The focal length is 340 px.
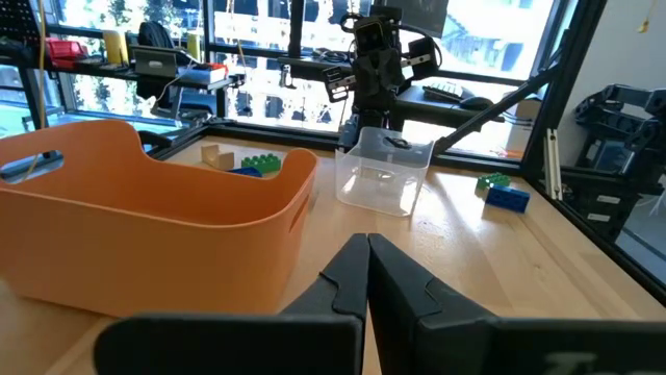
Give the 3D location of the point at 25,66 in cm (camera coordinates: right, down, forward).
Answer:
(-176.6, -70.7, 189.5)

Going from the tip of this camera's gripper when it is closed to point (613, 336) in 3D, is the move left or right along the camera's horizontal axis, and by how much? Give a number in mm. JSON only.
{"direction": "right", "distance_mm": 19}

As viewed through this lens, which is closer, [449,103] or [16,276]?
[16,276]

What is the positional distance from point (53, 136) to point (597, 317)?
0.59 m

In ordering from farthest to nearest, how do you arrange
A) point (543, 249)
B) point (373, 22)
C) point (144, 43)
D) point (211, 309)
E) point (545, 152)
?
point (144, 43), point (545, 152), point (373, 22), point (543, 249), point (211, 309)

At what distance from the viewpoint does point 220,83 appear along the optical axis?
2.09 metres

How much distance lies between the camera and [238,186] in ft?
1.30

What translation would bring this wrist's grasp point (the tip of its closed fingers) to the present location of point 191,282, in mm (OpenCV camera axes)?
(-116, 49, 137)

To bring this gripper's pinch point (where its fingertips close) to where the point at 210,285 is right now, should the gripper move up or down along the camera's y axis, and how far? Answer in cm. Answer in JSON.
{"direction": "down", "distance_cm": 5.1}

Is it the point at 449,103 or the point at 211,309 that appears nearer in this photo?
the point at 211,309

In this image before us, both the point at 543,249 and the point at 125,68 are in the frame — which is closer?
the point at 543,249

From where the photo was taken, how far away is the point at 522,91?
2.208ft

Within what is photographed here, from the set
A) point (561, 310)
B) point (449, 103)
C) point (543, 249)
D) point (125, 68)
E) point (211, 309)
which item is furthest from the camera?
point (125, 68)

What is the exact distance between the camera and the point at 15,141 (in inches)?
11.69

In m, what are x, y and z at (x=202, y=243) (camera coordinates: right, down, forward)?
(-0.090, 0.036, 0.227)

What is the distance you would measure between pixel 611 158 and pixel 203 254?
3.90m

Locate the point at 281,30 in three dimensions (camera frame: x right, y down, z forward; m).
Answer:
(-0.514, -1.504, 3.152)

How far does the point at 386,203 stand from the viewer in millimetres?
517

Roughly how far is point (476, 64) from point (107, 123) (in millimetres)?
3545

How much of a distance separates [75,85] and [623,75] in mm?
4959

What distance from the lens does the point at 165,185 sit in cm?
41.0

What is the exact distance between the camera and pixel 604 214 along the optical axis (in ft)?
2.45

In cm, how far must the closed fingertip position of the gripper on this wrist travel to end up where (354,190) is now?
41.4

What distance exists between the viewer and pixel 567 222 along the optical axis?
1.853ft

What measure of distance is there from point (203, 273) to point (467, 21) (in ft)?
11.85

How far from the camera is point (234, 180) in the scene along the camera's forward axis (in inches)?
15.61

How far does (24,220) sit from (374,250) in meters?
0.28
